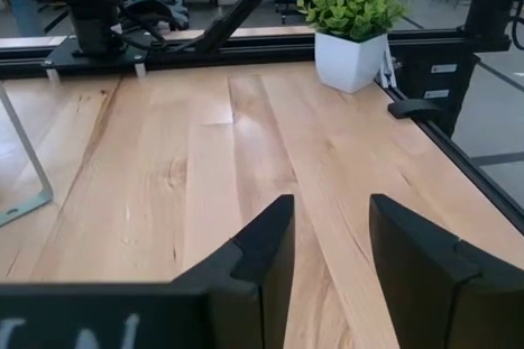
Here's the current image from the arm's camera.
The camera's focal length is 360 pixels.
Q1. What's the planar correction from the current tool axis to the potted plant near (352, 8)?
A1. 4.4 cm to the right, then 6.6 cm up

